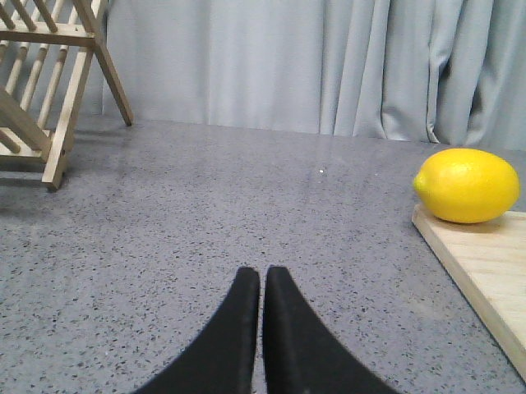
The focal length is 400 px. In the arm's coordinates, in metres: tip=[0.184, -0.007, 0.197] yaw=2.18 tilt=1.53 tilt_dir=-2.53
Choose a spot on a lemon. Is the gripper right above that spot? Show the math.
Lemon: at (468, 185)
Where the gripper would land: below the picture
Gap right in the picture: about 0.170 m
Gap up in the picture: about 0.203 m
Picture right, in the arm's axes = (cos(yaw), sin(yaw)) = (cos(2.18), sin(2.18)) = (-0.572, 0.820)
Picture up, in the arm's axes = (-sin(yaw), cos(yaw)) = (-0.820, -0.572)
Move = gap right * picture right + gap up * picture up = 0.170 * (-0.572, 0.820) + 0.203 * (-0.820, -0.572) = (-0.264, 0.023) m
New position = tip + move = (0.184, -0.007) + (-0.264, 0.023) = (-0.080, 0.016) m
Length of the move = sqrt((-0.264)^2 + 0.023^2) = 0.265 m
Lined up (within 0.02 m)? 0.265 >= 0.02, so no
